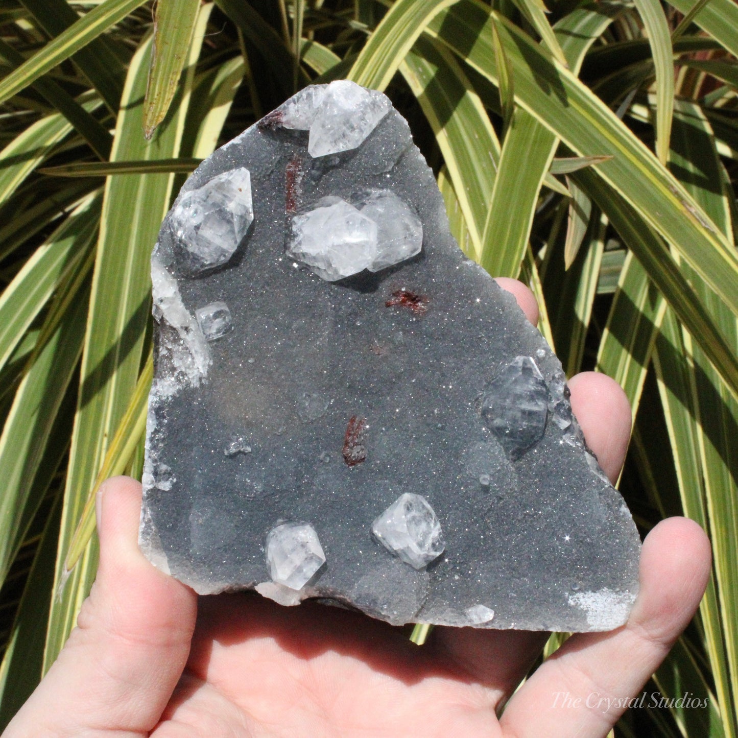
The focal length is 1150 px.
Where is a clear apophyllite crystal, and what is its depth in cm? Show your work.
Position in the image: (355, 234)
Edges: (287, 244), (421, 225)
Size in pixels = sqrt((421 - 287)^2 + (244 - 225)^2) = 135 px
True size: about 3.0 cm
Depth = focal length * true size / size in pixels = 1150 * 3.0 / 135 = 25.6 cm
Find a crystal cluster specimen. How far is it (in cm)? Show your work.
Position in the image: (361, 398)
Edges: (206, 162), (520, 626)
Size in pixels = sqrt((520 - 206)^2 + (626 - 162)^2) = 560 px
True size: about 12.5 cm
Depth = focal length * true size / size in pixels = 1150 * 12.5 / 560 = 25.7 cm
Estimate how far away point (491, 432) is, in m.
0.256
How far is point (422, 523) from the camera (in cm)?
25.3
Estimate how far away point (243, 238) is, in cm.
25.2
